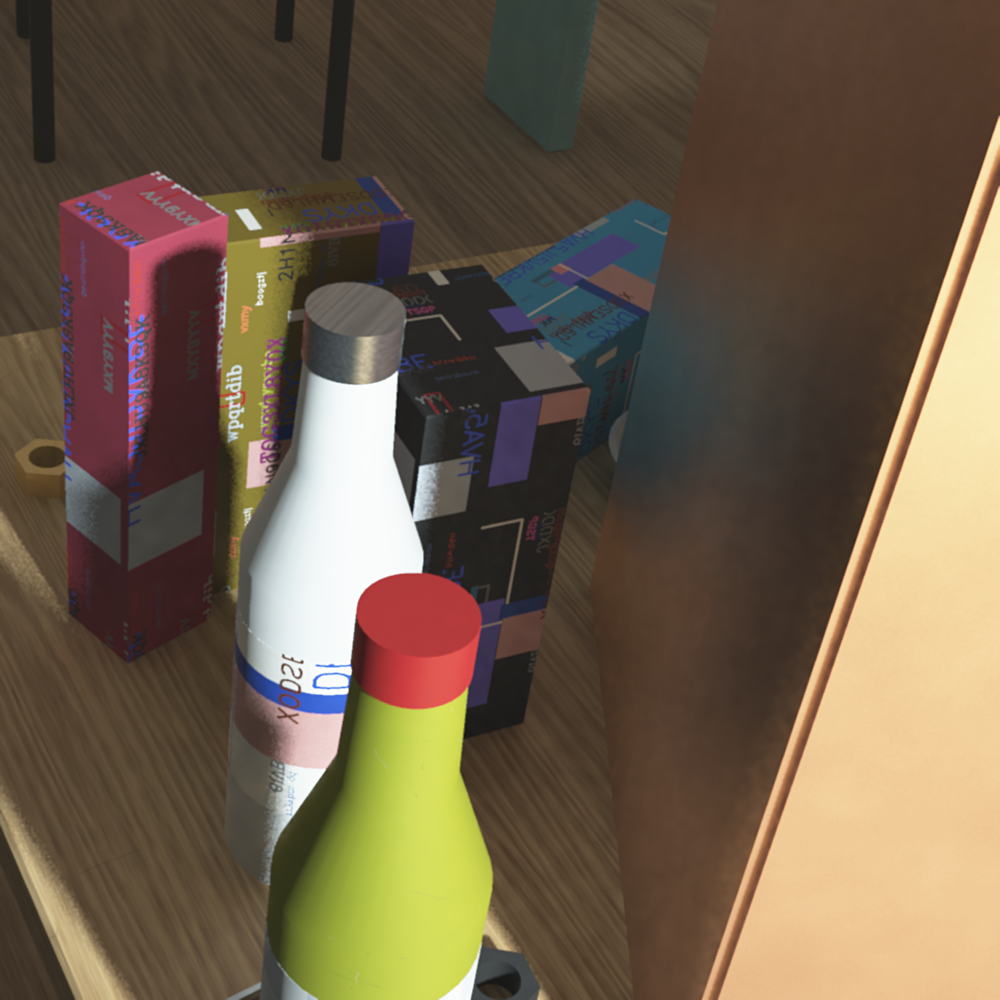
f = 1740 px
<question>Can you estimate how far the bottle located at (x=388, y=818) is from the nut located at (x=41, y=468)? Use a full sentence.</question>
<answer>Measured in 3D, the distance from the nut located at (x=41, y=468) to the bottle located at (x=388, y=818) is 402 mm.</answer>
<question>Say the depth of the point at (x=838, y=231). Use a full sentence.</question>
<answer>Looking through the camera, the point at (x=838, y=231) is about 446 mm away.</answer>
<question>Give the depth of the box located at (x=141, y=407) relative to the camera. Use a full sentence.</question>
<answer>The range from the camera to the box located at (x=141, y=407) is 637 mm.</answer>
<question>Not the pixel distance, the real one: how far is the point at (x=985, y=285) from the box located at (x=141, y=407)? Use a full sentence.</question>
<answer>The point at (x=985, y=285) and the box located at (x=141, y=407) are 360 mm apart.</answer>
